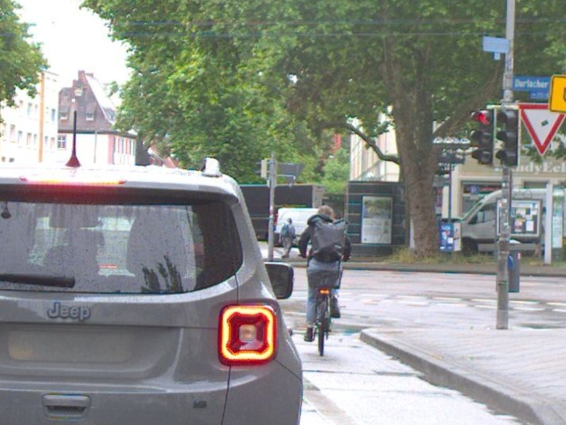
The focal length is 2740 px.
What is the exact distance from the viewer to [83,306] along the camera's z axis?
9.86 meters

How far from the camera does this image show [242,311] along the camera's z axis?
32.7ft

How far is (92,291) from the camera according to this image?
9.85 m

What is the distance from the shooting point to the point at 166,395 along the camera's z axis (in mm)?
9844

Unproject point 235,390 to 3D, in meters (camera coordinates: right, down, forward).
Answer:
(-0.17, 0.64, 9.90)

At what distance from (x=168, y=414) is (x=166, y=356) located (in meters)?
0.21

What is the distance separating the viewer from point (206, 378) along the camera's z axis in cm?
988

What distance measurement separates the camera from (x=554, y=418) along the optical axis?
69.4ft

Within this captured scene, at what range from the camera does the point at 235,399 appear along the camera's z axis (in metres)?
9.90

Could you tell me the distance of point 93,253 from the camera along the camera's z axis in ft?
32.5

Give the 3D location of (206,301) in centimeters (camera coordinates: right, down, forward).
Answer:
(-27, 32, 982)

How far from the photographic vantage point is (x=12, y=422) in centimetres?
978

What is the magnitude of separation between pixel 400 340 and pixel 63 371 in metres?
23.2

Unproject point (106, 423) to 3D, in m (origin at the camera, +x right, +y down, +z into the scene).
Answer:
(-0.63, 0.75, 9.79)
